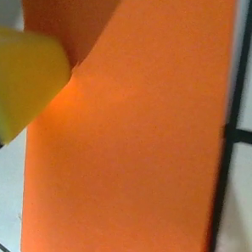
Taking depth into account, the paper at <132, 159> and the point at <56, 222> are 6 cm apart.
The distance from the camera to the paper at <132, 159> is 12 cm.
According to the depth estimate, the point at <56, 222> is 15 cm from the camera.
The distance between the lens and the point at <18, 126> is 12 cm.
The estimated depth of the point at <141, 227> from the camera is 12 cm.
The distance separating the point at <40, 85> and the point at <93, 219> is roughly 6 cm.
